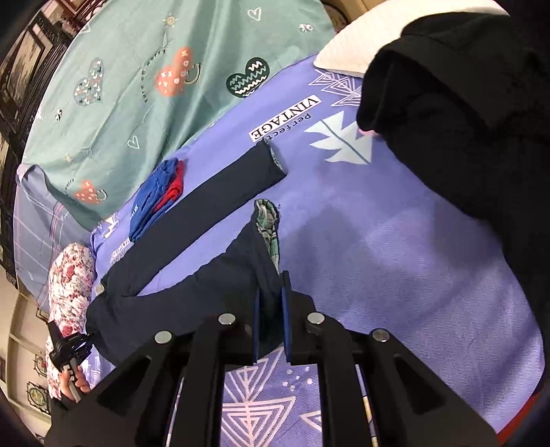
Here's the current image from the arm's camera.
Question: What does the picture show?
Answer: A black gripper reaches over a bed with a patterned purple-blue sheet, where a dark garment with long sleeves lies near some other fabrics.

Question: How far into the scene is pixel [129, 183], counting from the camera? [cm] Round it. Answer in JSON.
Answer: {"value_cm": 65}

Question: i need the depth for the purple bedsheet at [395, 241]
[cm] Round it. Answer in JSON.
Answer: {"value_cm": 17}

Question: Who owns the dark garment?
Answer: I can't tell from the photo who owns it.

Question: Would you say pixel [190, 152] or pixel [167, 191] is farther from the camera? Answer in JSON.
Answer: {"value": "pixel [190, 152]"}

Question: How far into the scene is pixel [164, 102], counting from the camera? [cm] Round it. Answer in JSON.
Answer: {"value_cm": 49}

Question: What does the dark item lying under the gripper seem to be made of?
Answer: Soft fabric

